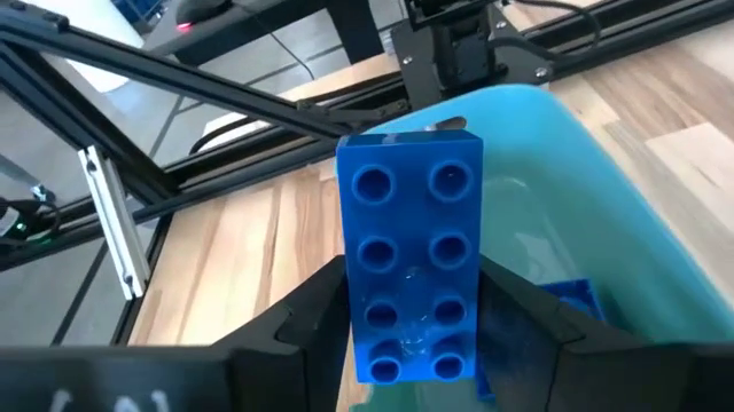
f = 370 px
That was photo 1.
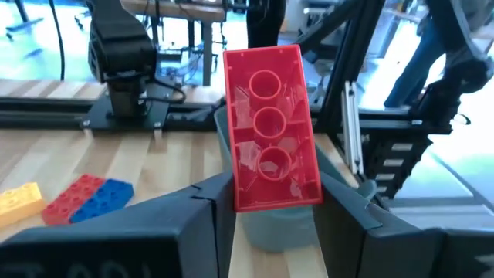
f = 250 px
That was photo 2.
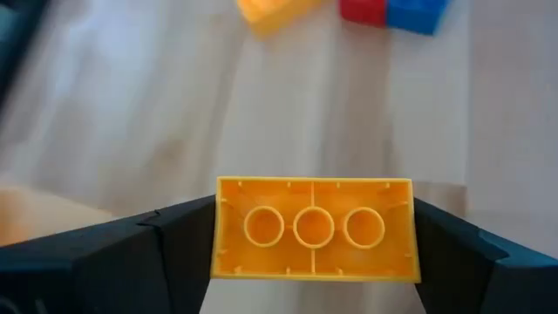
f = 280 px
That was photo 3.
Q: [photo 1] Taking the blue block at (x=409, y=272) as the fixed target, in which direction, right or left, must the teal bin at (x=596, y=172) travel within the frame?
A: left
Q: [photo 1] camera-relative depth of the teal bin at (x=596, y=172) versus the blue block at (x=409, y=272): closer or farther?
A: farther
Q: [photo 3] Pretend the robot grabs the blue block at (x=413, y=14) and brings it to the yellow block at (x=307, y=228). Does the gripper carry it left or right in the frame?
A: left
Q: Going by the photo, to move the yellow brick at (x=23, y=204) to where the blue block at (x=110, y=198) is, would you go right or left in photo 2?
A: right
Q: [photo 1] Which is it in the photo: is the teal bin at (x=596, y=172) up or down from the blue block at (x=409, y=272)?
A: up
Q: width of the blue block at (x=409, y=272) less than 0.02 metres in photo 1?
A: No.
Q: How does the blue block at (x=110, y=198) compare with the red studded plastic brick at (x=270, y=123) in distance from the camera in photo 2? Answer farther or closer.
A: farther
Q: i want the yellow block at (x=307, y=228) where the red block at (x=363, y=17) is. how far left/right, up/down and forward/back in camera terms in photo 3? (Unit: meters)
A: right 0.046 / up 0.116 / forward 0.095
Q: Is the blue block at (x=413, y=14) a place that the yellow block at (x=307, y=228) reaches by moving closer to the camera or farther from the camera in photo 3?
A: farther
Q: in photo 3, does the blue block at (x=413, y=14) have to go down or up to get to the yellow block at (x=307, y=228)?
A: down
